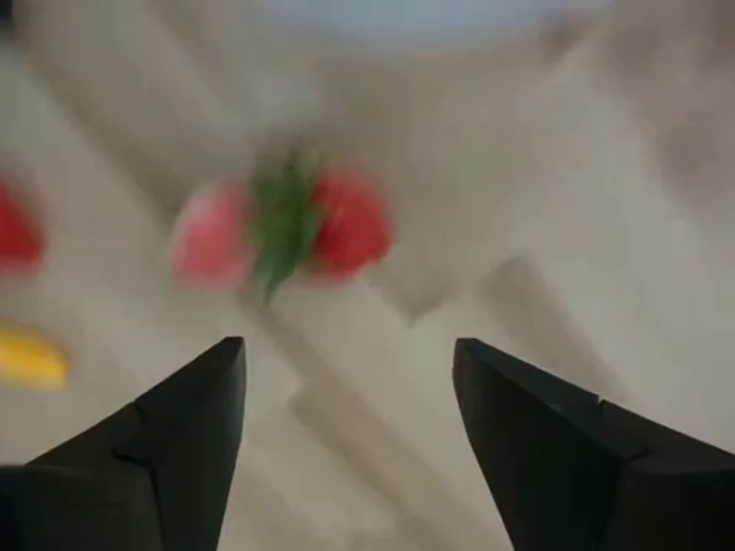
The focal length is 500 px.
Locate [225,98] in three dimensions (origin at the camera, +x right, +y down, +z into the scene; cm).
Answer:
(-4.5, -5.6, 15.5)

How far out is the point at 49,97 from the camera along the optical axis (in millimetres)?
153

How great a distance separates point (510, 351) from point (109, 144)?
0.157 meters

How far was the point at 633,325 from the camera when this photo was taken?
0.183 meters

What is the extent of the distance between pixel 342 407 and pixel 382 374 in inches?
0.84

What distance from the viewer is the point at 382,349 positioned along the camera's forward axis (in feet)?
0.605

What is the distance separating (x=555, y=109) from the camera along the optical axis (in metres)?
0.159

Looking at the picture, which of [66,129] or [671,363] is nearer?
[66,129]

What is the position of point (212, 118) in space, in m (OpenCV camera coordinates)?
(-0.050, -0.051, 0.157)

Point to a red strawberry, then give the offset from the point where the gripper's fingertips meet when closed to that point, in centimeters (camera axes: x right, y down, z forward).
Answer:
[328,228], offset (-1.1, -3.3, 3.7)

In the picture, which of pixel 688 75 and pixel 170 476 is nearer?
pixel 170 476

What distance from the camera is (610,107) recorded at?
0.522ft

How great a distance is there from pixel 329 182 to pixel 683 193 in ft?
0.370

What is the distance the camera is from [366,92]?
0.510ft

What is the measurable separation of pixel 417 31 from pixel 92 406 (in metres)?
0.183

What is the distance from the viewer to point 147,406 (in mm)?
69

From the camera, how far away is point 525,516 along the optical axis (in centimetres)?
8.2

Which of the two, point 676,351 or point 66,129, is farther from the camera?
point 676,351
